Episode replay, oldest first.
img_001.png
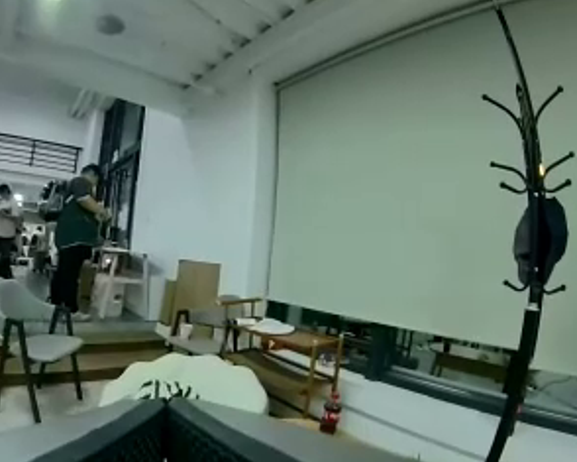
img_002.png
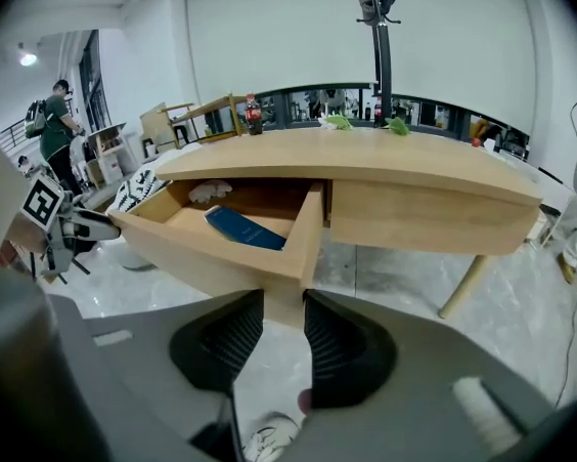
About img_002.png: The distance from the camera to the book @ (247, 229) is 0.21 metres.
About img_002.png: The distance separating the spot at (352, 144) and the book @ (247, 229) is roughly 0.22 metres.
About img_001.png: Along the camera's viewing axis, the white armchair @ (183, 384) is 1.28 metres out.
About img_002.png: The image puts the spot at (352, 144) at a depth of 0.23 metres.
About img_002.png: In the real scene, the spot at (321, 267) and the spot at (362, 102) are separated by 1.45 metres, point to point.
